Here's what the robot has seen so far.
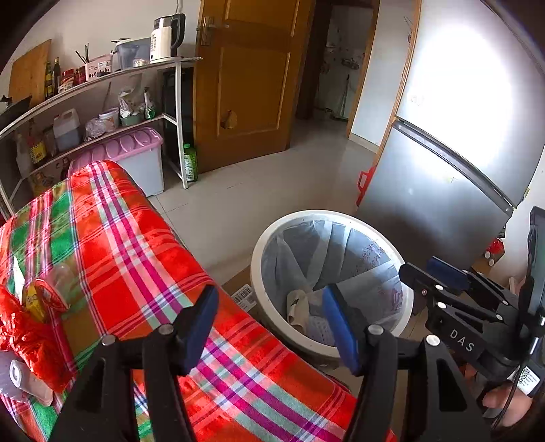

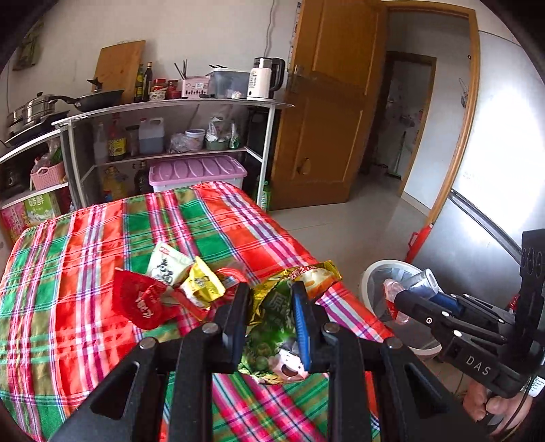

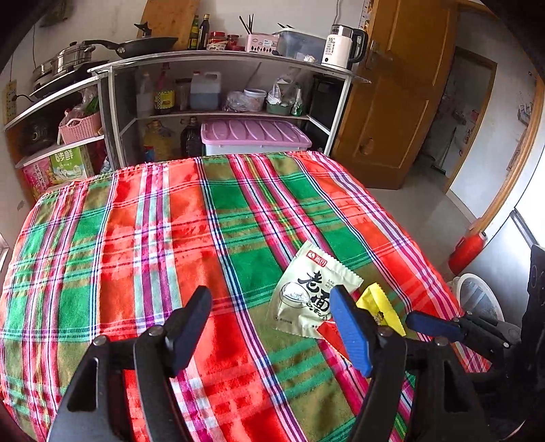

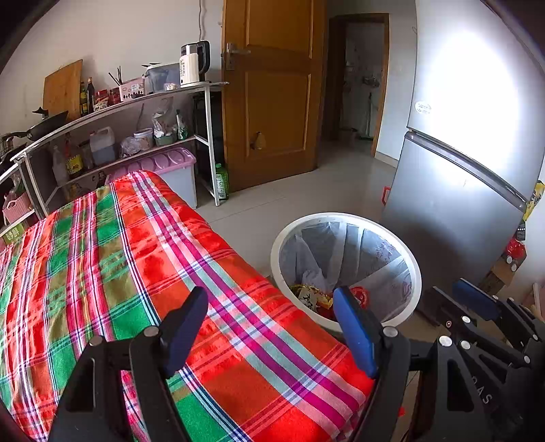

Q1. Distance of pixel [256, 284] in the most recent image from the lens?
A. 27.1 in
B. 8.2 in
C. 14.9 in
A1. B

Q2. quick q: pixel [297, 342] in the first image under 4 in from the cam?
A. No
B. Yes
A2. A

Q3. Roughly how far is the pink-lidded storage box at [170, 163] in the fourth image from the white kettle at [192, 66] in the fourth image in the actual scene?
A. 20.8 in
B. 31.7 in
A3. A

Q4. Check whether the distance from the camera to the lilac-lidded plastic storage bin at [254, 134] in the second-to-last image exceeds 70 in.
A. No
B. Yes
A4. A

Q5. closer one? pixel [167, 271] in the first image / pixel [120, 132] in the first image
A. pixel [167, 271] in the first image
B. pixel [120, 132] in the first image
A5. A

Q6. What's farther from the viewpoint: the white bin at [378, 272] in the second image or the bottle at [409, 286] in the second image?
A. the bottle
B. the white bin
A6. B

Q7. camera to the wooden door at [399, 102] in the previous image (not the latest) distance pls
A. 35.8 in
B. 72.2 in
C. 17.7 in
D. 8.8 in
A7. A

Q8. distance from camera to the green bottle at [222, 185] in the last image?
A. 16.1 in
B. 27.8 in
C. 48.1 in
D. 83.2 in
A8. C

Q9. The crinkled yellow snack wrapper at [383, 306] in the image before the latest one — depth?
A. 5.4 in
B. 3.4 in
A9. A

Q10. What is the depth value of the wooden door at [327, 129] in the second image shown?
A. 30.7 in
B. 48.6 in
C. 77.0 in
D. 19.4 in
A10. B

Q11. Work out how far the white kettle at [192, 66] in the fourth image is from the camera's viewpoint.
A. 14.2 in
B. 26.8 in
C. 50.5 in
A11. B

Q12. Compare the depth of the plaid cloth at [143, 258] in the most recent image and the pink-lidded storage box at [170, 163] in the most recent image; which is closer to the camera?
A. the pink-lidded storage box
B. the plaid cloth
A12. B

